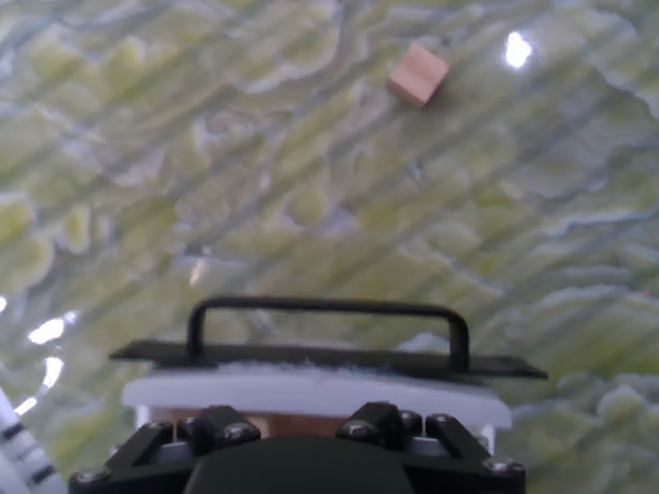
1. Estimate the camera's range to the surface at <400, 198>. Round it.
That's 45 centimeters.
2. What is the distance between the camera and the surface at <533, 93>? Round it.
It's 45 centimeters away.
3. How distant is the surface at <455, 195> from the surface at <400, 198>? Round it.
My estimate is 4 centimeters.
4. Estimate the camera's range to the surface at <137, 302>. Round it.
The depth is 46 centimeters.
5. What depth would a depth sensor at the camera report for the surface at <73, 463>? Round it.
It's roughly 47 centimeters from the lens.
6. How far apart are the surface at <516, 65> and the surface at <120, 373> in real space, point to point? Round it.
Estimated: 37 centimeters.
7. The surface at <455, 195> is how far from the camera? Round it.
Roughly 45 centimeters from the viewpoint.
